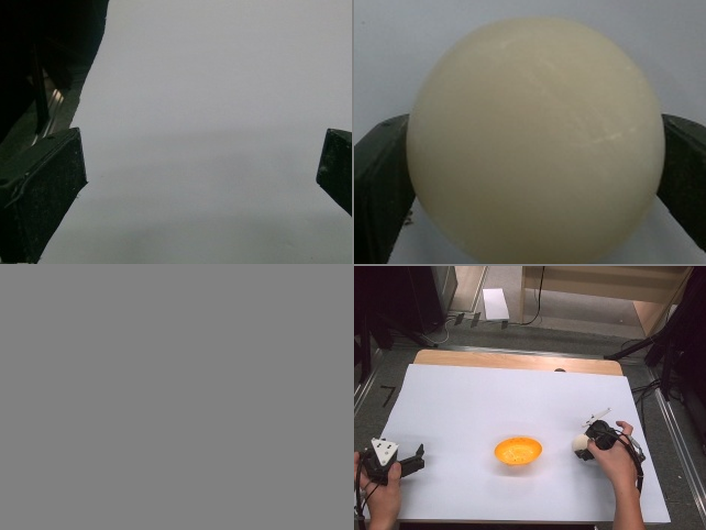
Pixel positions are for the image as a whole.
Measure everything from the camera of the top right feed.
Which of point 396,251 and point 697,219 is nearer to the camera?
point 697,219

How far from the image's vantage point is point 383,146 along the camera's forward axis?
7.4cm

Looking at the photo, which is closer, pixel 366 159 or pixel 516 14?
pixel 366 159

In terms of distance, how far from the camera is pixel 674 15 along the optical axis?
0.368 feet

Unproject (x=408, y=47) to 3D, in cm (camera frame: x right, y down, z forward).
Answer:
(-4.2, -2.9, 10.9)

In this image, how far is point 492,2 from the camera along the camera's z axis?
4.34 inches

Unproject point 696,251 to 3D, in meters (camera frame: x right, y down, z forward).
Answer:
(0.054, 0.039, 0.111)

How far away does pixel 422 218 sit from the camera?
10.8 centimetres

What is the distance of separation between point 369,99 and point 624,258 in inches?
3.95

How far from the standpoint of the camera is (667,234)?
0.111 meters

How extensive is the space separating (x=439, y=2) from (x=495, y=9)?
0.77 inches

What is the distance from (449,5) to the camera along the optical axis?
0.110m

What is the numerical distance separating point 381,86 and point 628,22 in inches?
3.45

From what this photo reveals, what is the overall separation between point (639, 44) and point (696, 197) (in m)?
0.056

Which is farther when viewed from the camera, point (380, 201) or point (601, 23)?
point (601, 23)

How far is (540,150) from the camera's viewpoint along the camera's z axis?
7.0 cm

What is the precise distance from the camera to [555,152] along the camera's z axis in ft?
0.229
